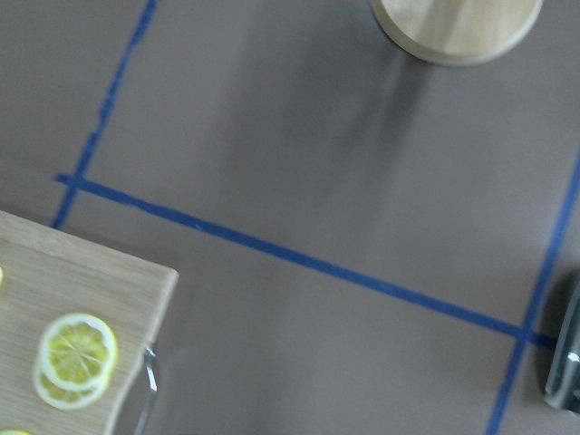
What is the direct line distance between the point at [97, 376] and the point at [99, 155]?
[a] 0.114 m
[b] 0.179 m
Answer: [b] 0.179 m
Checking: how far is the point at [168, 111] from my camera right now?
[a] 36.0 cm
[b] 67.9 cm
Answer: [a] 36.0 cm
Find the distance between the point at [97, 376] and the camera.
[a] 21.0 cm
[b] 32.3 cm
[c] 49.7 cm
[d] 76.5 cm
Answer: [b] 32.3 cm
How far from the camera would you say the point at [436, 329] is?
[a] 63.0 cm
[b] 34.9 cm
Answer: [b] 34.9 cm
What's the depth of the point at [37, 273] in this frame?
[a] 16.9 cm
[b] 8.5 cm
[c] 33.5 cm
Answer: [c] 33.5 cm
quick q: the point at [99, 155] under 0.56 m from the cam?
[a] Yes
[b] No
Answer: [a] Yes
